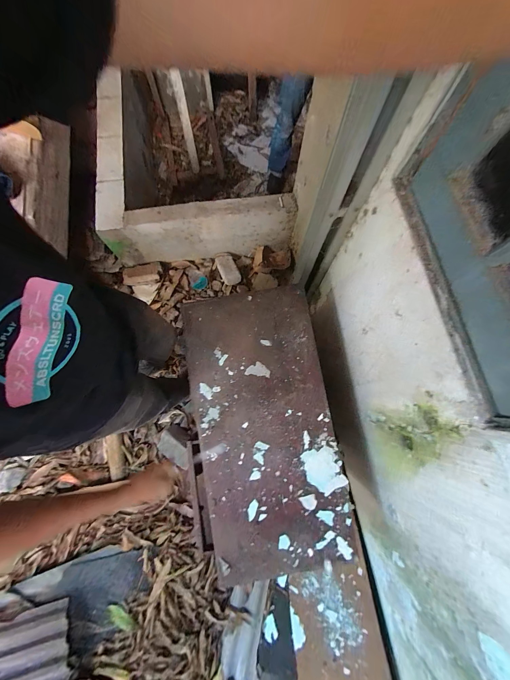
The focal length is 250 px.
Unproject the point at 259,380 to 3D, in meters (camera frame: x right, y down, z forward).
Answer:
(0.015, 0.134, 0.840)

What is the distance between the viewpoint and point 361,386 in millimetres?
910

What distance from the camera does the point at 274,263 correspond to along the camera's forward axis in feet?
5.174

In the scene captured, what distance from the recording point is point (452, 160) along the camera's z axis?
45.6 cm

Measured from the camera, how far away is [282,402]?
827mm

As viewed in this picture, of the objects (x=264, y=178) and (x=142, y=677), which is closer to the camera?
(x=142, y=677)

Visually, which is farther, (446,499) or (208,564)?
(208,564)

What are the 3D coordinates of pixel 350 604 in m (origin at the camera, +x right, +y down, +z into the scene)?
(0.404, 1.123, 1.068)

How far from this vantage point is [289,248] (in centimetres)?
155.3

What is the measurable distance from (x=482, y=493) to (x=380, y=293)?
0.471 m

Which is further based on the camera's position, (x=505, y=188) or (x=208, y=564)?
(x=208, y=564)

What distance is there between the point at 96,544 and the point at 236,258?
1697 mm

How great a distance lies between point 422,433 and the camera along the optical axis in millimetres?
610

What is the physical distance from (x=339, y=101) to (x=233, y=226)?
721 mm

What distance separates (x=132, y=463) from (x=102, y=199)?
4.591 feet

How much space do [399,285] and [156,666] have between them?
5.958ft

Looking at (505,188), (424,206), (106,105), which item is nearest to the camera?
(505,188)

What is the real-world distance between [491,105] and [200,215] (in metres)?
1.134

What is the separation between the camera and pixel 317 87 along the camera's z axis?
0.769 meters

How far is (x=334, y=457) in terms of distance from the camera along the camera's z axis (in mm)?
805

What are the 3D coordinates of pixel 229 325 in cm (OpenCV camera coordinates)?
(-8.9, -5.1, 86.5)

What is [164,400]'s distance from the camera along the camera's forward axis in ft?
3.135

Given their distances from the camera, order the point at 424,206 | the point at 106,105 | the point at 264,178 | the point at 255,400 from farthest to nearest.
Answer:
1. the point at 264,178
2. the point at 106,105
3. the point at 255,400
4. the point at 424,206
